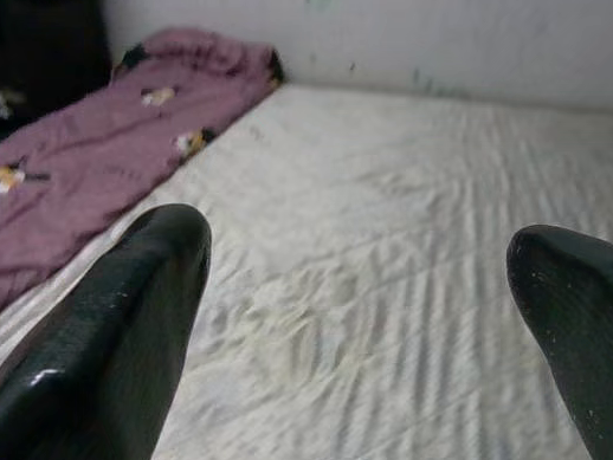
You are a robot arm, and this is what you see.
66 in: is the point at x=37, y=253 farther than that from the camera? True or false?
False
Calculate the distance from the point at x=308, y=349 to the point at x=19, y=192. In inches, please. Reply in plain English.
The point at x=308, y=349 and the point at x=19, y=192 sit about 24.8 in from each other.
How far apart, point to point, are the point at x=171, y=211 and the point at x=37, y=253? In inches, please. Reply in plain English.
The distance from the point at x=171, y=211 to the point at x=37, y=253 is 28.9 in.
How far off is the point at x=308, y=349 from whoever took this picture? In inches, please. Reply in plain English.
The distance from the camera to the point at x=308, y=349 is 23.1 in.
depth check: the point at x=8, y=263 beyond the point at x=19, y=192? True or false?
False
